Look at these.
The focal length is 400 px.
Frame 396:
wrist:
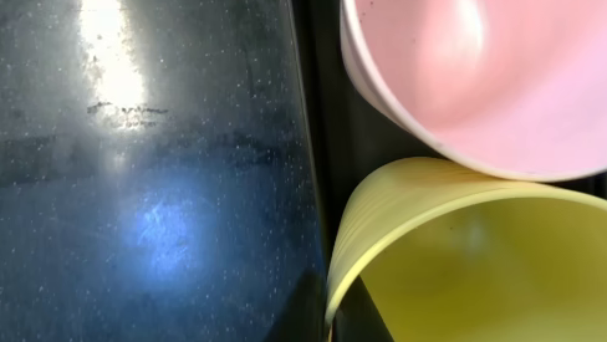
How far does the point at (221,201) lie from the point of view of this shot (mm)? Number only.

167

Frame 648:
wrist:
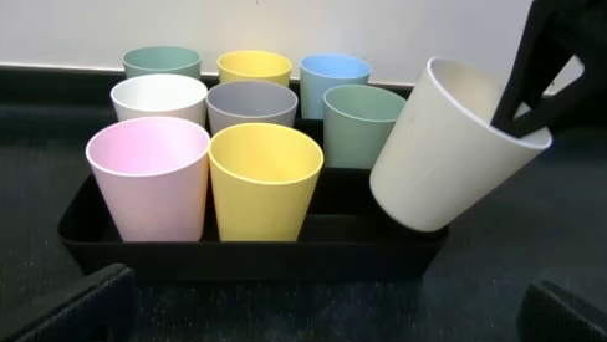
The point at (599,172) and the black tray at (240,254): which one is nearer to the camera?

black tray at (240,254)

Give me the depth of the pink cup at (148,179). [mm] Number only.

236

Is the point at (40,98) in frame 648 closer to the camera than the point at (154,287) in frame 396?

No.

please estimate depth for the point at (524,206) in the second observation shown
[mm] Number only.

399

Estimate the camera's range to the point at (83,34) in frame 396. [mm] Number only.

152

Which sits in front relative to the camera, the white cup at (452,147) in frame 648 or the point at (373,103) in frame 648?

white cup at (452,147) in frame 648

